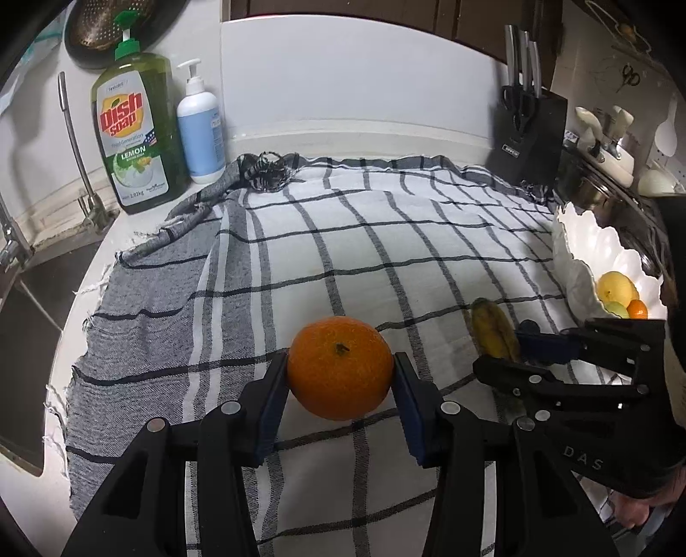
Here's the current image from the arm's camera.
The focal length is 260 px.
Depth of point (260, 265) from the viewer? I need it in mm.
Roughly 224 mm.
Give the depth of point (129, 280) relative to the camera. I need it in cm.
Roughly 20 cm.
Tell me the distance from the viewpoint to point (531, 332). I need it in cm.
Roughly 18 cm.
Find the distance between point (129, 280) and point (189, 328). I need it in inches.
Roughly 4 in.
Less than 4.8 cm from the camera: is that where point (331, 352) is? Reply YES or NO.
NO.
